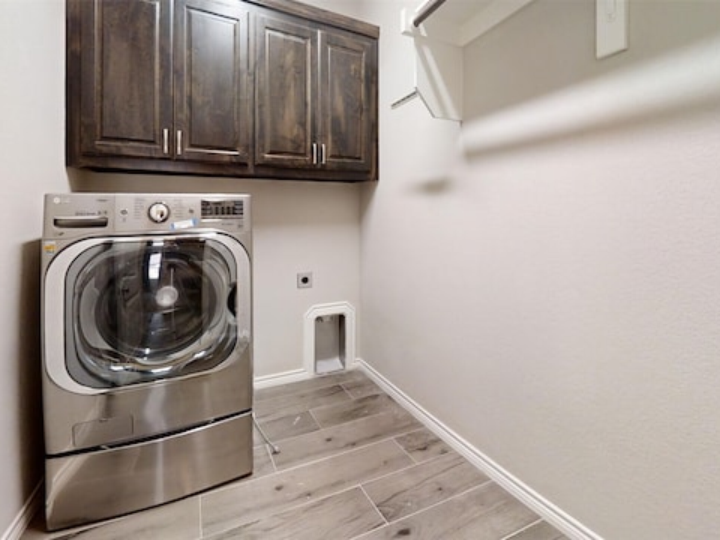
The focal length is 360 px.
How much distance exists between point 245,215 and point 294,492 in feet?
3.83

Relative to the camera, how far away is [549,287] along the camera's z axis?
127 centimetres

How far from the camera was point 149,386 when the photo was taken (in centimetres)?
136

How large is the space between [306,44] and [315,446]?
7.19 ft

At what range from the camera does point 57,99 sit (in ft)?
4.94

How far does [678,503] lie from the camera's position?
3.14ft

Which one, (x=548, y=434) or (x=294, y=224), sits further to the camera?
(x=294, y=224)

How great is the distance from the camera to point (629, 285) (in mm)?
1039

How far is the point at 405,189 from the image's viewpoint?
208cm

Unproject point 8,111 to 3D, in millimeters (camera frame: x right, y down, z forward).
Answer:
(-1139, -512, 1137)

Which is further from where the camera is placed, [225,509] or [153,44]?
[153,44]

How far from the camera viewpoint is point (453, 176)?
170 cm

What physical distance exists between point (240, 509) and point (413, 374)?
3.60ft

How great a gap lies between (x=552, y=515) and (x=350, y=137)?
2080 millimetres

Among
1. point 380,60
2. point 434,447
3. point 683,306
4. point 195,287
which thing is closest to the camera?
point 683,306

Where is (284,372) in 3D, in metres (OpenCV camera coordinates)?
(-0.53, 0.72, 2.47)

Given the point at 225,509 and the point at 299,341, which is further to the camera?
the point at 299,341

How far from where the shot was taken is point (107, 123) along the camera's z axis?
1.64m

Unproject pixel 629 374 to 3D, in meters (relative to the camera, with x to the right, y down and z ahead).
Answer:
(0.79, 0.31, 1.05)

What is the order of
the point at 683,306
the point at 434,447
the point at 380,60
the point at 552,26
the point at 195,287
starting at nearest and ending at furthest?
the point at 683,306 → the point at 552,26 → the point at 195,287 → the point at 434,447 → the point at 380,60

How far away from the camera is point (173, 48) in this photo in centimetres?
173

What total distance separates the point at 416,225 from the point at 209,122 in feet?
4.01

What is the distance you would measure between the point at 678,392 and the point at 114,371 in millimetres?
1798
